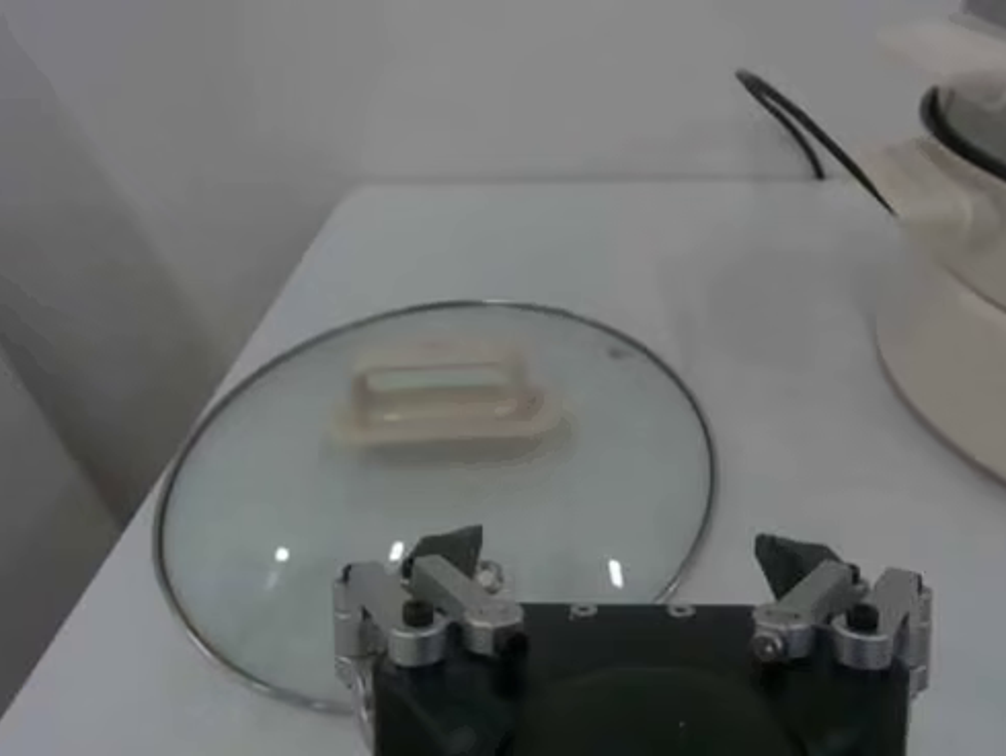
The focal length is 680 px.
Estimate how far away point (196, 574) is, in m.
0.299
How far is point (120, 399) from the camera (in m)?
0.788
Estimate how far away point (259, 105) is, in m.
0.597
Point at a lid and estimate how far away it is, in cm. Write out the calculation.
Pixel: (454, 416)
Endpoints: (160, 580), (690, 397)
Apparent size = sqrt((690 - 160)^2 + (580 - 397)^2) = 561 px
Actual size: about 27.9 cm
Distance from the camera = focal length * actual size / apparent size = 680 * 27.9 / 561 = 33.8 cm
